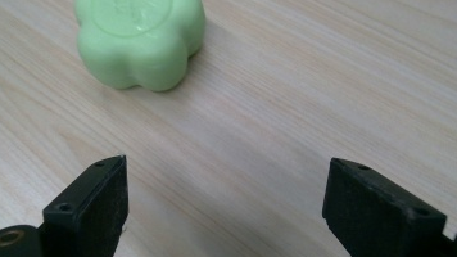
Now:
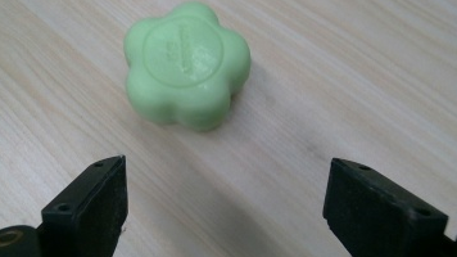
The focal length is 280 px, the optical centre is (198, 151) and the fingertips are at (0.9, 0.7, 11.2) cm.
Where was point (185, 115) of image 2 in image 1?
[139, 65]
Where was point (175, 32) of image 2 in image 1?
out of view
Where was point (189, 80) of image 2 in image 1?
[139, 29]
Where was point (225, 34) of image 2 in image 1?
out of view
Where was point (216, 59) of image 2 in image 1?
[165, 7]
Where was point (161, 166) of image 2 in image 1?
[129, 135]
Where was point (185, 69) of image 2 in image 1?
[134, 19]
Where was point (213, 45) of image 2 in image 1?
out of view
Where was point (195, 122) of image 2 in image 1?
[152, 75]
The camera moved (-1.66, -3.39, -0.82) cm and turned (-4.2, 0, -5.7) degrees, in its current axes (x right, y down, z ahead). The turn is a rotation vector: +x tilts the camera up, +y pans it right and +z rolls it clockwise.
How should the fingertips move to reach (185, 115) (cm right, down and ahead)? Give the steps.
Match in image 1: (139, 65)
Lens distortion: small
Corrected for the turn = (139, 65) rotated by (4.2, 0, 5.7) degrees = (148, 36)
Shift in y = 36 − 115 = -79 px
Pixels from centre = 36 − 151 = -115 px
Depth = (focal length × move down − pixels from centre × move ahead) ÷ shift = (280 × (-3.39) − (-115) × (-0.82)) ÷ (-79) = (-949.2 − 94.3) ÷ (-79) = -1043.5 ÷ (-79) = 13.2 cm
Right of the camera = (x − centre x) × depth ÷ focal length = (185 − 198) × 13.2 ÷ 280 = -0.6 cm
Down from the camera = (y − centre y) × depth ÷ focal length = (115 − 151) × 13.2 ÷ 280 = -1.7 cm
From the fingertips = (right, down, depth) − fingertips = (-0.6, -1.7, 13.2) − (0.9, 0.7, 11.2) = (-1.5, -2.4, 2.0) cm
Between the fingers? no
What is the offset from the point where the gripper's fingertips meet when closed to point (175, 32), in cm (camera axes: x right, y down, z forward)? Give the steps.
Match in image 1: out of view, so can't triangulate
Depth ≈ 13.7 cm
Right of the camera = (x − centre x) × depth ÷ focal length = (175 − 198) × 13.7 ÷ 280 = -1.1 cm
Down from the camera = (y − centre y) × depth ÷ focal length = (32 − 151) × 13.7 ÷ 280 = -5.8 cm
From the fingertips = (right, down, depth) − fingertips = (-1.1, -5.8, 13.7) − (0.9, 0.7, 11.2) = (-2.0, -6.5, 2.5) cm
Between the fingers? no
